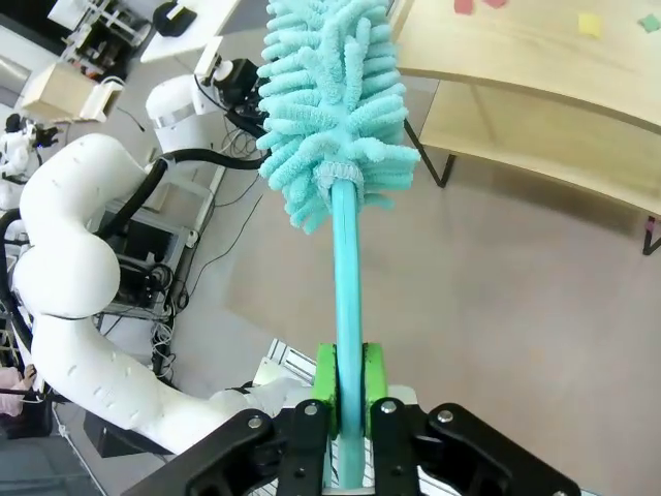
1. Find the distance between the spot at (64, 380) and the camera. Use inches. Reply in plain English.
Approximately 15.0 inches.
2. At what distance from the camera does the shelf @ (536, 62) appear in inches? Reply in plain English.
I'd say 10.9 inches.
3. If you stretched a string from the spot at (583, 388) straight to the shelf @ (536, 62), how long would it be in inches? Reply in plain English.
About 18.9 inches.
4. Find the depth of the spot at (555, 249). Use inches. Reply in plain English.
It's 21.1 inches away.
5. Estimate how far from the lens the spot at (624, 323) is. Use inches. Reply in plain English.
That's 17.8 inches.
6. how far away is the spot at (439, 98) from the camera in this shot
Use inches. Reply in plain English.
20.4 inches, roughly.
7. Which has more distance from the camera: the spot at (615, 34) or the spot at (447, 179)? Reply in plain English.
My answer is the spot at (447, 179).
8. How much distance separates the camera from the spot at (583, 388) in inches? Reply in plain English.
That's 18.4 inches.
